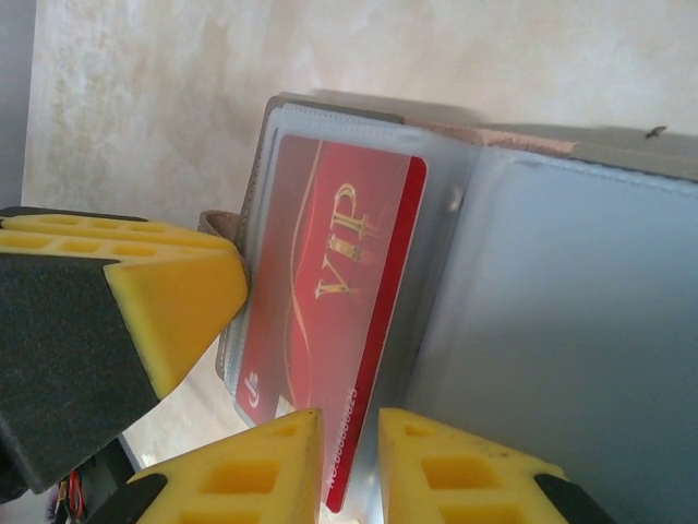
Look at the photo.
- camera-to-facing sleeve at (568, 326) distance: 8 cm
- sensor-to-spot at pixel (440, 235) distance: 9 cm
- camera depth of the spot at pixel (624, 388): 7 cm
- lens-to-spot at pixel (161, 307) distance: 10 cm
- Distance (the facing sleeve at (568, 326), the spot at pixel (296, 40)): 12 cm
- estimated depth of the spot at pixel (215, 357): 17 cm
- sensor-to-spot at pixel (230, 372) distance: 15 cm
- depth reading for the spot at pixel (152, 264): 10 cm
